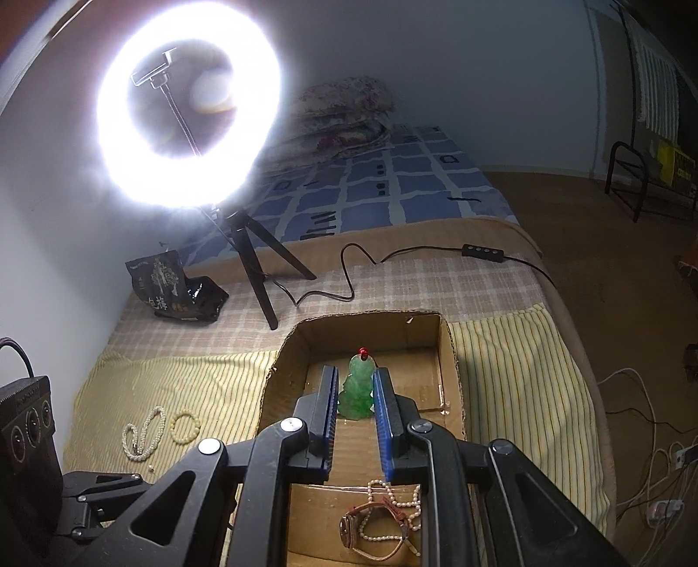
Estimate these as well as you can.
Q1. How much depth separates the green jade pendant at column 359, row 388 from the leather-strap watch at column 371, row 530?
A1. 60 mm

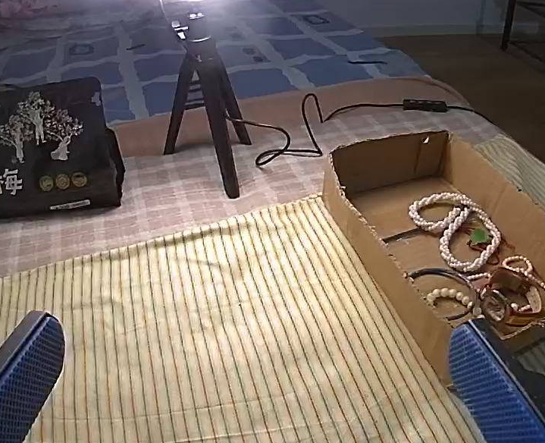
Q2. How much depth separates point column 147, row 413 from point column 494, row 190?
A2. 141 mm

